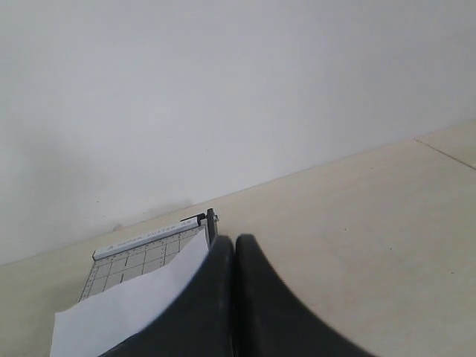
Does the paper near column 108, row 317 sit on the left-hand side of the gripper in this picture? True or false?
True
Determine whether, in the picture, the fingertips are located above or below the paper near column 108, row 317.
Above.
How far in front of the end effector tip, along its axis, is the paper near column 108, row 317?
23.5 cm forward.
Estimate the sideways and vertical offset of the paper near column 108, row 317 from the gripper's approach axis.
14.0 cm left; 23.6 cm down.
